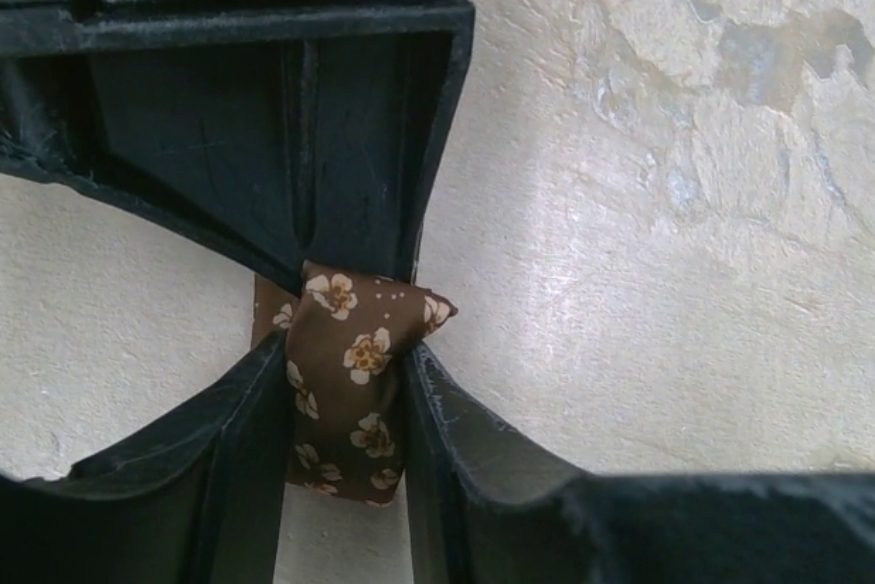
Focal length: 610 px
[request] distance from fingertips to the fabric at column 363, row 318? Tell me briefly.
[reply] 2.8 cm from the fingertips.
